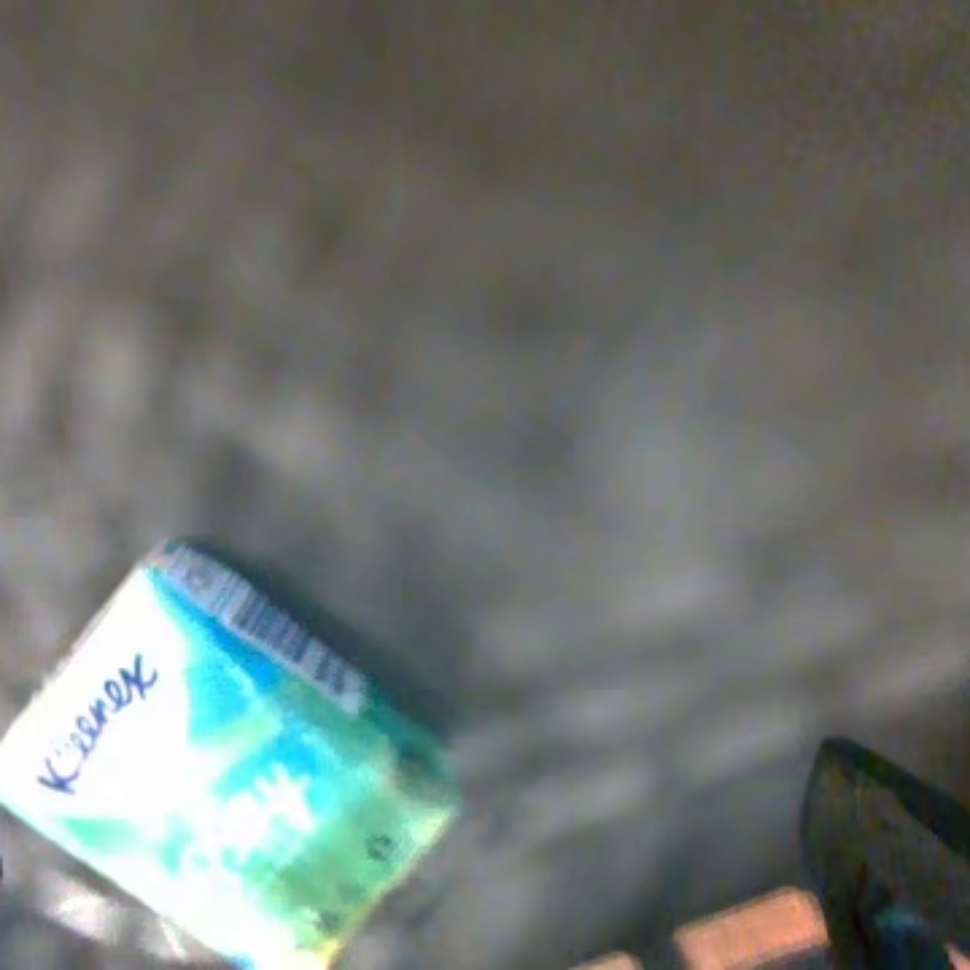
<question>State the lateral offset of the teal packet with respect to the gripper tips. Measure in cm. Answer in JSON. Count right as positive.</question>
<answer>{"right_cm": -3.2}</answer>
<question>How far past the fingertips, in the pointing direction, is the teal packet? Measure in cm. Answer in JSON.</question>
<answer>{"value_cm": 4.5}</answer>
